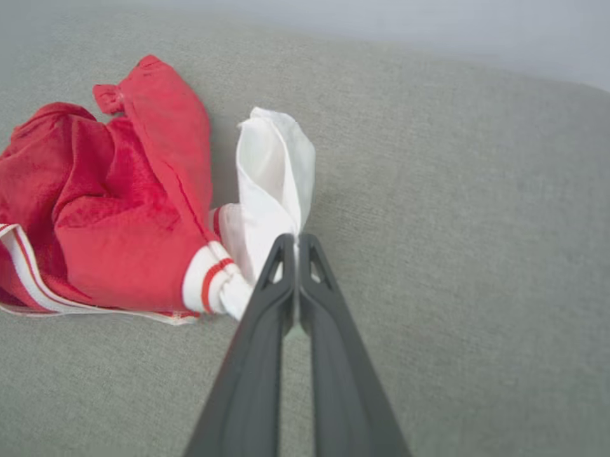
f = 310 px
What's the range from the camera to the point at 32,58 in cm? A rough figure will do. Answer: 36 cm
i need the depth for the point at 462,202
[cm] A rough figure will do. Answer: 25 cm
Which lies at a shorter distance from the camera: the point at 27,59 or the point at 125,162? Answer: The point at 125,162
Depth to the point at 396,208, please. [cm] A rough figure will do. Answer: 25 cm
